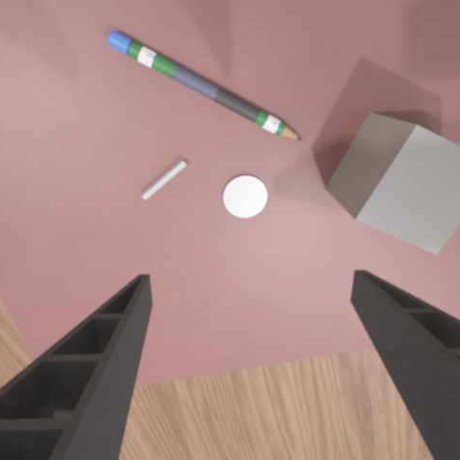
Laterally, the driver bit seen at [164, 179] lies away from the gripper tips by 38 mm left.
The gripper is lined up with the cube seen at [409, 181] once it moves 73 mm right and 17 mm up.
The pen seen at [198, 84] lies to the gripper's left.
